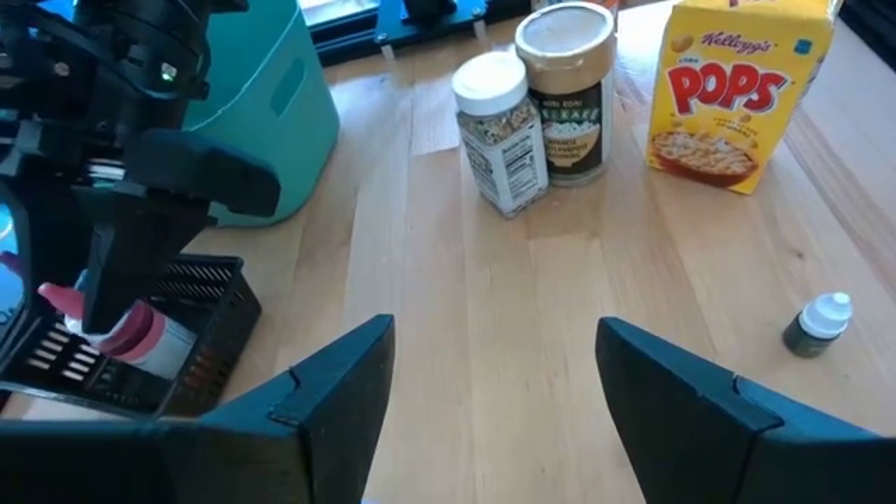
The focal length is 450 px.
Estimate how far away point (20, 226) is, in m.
0.230
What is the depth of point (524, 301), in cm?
30.0
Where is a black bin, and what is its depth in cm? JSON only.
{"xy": [53, 368], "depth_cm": 33.0}
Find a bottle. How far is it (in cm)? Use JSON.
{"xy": [819, 324], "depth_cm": 21.6}
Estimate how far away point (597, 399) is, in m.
0.254
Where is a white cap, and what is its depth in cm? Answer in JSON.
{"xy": [490, 84], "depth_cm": 26.5}
